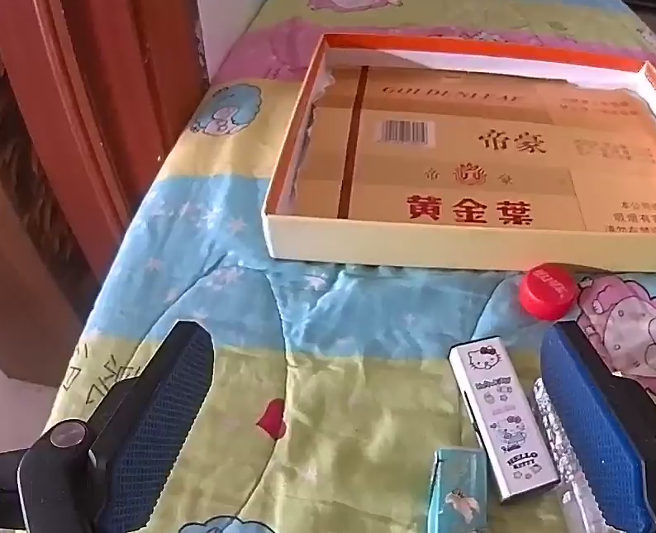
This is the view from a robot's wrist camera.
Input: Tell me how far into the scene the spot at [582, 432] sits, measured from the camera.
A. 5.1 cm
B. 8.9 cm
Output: B
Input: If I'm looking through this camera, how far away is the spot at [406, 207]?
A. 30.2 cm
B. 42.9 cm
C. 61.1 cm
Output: A
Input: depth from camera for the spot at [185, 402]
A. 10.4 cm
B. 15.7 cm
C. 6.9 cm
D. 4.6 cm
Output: A
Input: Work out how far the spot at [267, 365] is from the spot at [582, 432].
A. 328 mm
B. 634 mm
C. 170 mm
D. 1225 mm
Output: C
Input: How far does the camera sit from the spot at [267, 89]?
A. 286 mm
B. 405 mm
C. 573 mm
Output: B
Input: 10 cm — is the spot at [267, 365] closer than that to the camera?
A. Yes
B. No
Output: B
